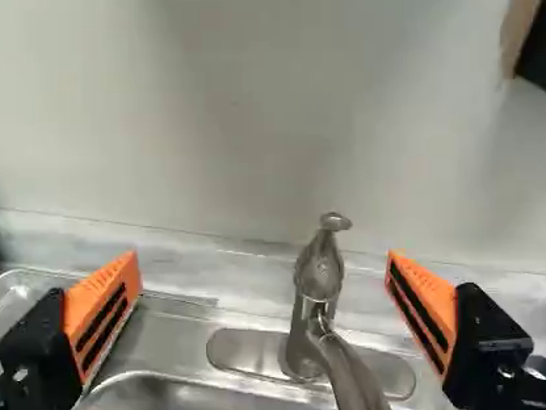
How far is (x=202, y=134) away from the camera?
34.6 cm

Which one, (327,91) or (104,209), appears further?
(104,209)

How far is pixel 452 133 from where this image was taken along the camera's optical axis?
308 millimetres

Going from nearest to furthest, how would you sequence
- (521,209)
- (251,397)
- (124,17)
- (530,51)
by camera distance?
1. (530,51)
2. (124,17)
3. (521,209)
4. (251,397)

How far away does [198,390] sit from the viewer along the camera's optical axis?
399 millimetres

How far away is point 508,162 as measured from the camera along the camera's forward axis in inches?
12.58

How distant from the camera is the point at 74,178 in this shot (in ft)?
1.366

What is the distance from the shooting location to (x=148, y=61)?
0.989 ft

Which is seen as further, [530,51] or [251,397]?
[251,397]

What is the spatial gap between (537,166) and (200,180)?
36.2 centimetres

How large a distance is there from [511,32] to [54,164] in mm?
518

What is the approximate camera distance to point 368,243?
16.44 inches

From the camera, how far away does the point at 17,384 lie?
0.100 m

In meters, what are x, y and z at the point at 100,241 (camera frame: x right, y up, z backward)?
(-0.256, -0.054, -0.456)

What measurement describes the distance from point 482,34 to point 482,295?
0.228m

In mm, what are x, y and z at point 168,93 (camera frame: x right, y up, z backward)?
(-111, 117, -321)

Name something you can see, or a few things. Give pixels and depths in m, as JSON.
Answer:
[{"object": "faucet", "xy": [319, 275], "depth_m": 0.293}]

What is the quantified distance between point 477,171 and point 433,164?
0.044 metres
